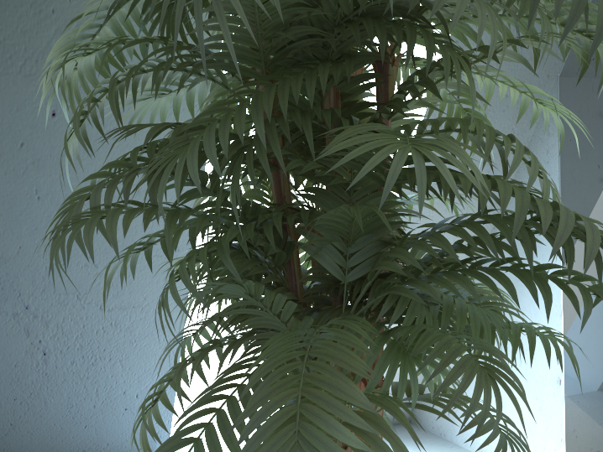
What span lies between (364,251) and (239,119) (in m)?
0.26

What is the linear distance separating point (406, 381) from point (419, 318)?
0.28ft

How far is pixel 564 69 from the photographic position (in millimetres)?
2331

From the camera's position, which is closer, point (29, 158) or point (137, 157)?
point (137, 157)

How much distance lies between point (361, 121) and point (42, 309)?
146 centimetres

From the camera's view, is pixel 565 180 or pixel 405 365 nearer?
pixel 405 365

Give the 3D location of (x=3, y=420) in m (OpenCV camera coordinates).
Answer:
(-0.99, 0.65, 2.49)

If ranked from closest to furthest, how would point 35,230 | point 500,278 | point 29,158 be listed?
point 500,278
point 29,158
point 35,230

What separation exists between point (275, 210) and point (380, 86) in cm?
24

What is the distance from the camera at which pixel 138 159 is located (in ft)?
3.47

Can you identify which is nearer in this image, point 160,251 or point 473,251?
point 473,251

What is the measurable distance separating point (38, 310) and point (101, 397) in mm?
471

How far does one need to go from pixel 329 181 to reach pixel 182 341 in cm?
40

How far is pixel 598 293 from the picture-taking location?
875 millimetres

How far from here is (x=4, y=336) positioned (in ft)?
7.46

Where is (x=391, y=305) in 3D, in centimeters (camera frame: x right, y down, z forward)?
(12, 11, 99)

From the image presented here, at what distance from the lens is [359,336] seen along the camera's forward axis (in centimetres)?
98

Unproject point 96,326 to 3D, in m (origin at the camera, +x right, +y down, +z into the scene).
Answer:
(-0.65, 0.32, 2.37)

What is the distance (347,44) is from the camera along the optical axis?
41.5 inches

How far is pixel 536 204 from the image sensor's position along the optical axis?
2.90 feet

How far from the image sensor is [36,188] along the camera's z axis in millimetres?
2007

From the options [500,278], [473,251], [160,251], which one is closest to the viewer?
[500,278]

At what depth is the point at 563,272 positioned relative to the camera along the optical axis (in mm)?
923
